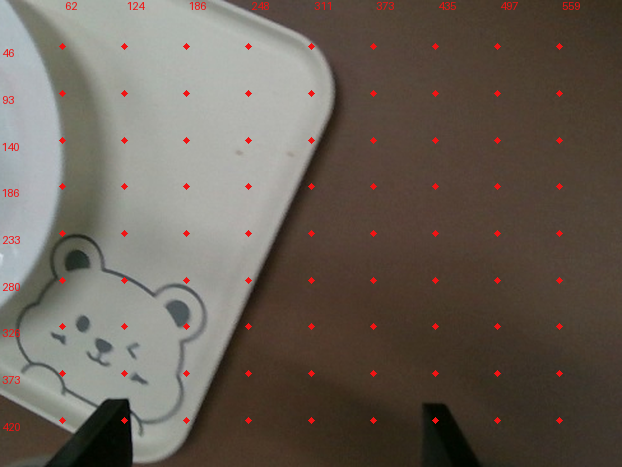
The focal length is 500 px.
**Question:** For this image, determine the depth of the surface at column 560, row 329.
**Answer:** 26.9 cm

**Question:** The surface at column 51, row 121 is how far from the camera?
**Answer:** 28.2 cm

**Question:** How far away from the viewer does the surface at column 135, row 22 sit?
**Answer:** 28.2 cm

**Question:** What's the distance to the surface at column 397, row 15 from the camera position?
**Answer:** 26.4 cm

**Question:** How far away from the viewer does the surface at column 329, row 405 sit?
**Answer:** 29.0 cm

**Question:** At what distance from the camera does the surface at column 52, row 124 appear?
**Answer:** 28.2 cm

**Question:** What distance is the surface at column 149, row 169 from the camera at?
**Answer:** 28.9 cm

